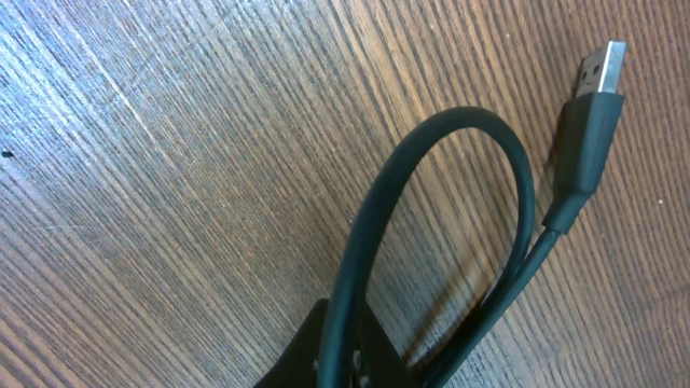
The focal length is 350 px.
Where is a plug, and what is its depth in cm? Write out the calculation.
Location: (593, 111)
Edge pixels: (556, 230), (614, 41)
Span in the image = sqrt((614 - 556)**2 + (230 - 41)**2) = 198 px
Physical span ~ 5.1 cm
Depth = focal length * physical span / span in the image = 350 * 5.1 / 198 = 9.0 cm
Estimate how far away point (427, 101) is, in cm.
9.8
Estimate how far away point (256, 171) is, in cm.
9.8
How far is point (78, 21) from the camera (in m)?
0.084
